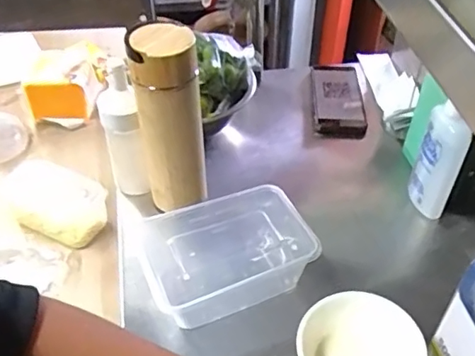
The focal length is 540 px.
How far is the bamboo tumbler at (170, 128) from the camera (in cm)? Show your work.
Edge pixels: (157, 21), (182, 207)
Real span ≈ 21.1 cm
Span in pixels = √((182 - 157)² + (207 - 21)²) = 188 px
Distance from the camera = focal length · real span / span in pixels = 540 · 21.1 / 188 = 60.6 cm
